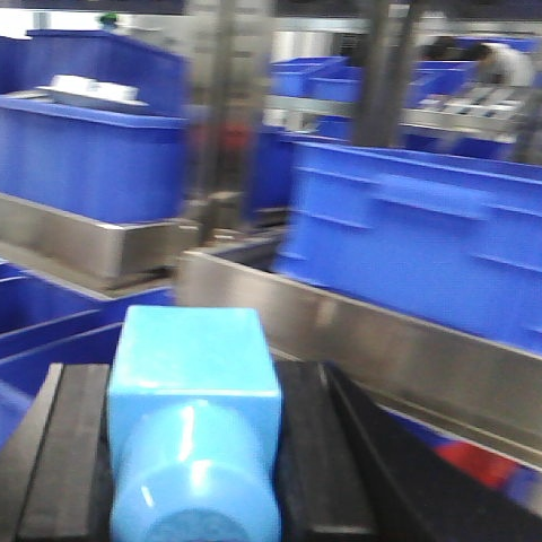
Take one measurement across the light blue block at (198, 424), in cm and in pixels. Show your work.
True size ≈ 3.0 cm
Endpoints: (107, 424), (279, 424)
Size in the image = 279 − 107 = 172 px
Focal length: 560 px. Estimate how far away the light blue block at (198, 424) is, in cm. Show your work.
Depth = focal length × true size ÷ size in the image = 560 × 3.0 ÷ 172 = 9.8 cm
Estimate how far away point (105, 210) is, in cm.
78.7
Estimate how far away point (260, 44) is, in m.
0.80
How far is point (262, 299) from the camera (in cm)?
65.9
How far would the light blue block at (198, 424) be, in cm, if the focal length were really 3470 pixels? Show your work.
Depth = focal length × true size ÷ size in the image = 3470 × 3.0 ÷ 172 = 60.5 cm
